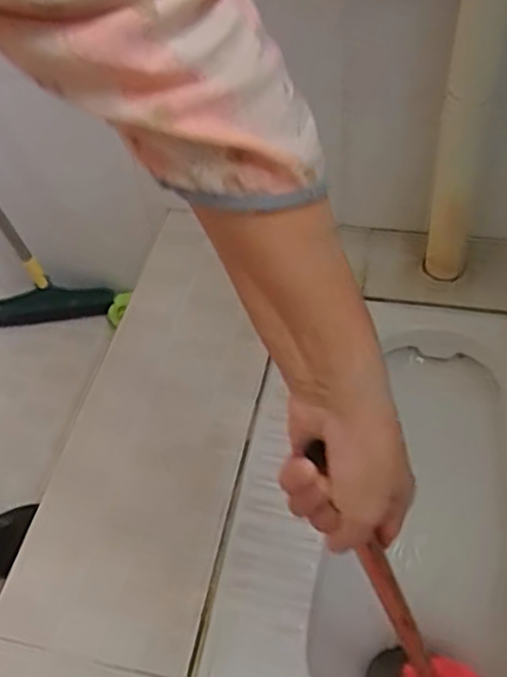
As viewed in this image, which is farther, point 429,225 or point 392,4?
point 429,225

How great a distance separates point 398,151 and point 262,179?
569 mm

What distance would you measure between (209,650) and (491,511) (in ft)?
1.043

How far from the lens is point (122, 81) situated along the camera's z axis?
0.913ft

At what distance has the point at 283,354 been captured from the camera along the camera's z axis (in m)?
0.363

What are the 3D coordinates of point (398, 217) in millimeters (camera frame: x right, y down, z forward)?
(196, -166, 914)

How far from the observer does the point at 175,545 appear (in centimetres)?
68.6

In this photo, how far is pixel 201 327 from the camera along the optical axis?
0.888 meters

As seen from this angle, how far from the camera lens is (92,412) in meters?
0.801

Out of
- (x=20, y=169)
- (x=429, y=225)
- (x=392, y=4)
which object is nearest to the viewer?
(x=392, y=4)

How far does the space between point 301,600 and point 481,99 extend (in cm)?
58.5

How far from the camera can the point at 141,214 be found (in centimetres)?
106.1

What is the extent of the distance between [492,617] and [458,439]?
18.5 centimetres

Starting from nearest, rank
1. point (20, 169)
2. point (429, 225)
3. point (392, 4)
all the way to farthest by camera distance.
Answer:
point (392, 4)
point (429, 225)
point (20, 169)

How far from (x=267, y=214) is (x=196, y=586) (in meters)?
0.456

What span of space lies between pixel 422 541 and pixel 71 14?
65.6 centimetres

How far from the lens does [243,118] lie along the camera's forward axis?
30.5 centimetres

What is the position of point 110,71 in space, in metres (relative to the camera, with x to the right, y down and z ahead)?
(-0.059, -0.111, 0.272)

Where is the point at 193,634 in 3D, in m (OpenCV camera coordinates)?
(-0.056, 0.270, 0.651)

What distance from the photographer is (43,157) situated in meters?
1.017

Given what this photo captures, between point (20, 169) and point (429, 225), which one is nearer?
point (429, 225)

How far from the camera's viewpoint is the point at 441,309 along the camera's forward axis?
2.870ft
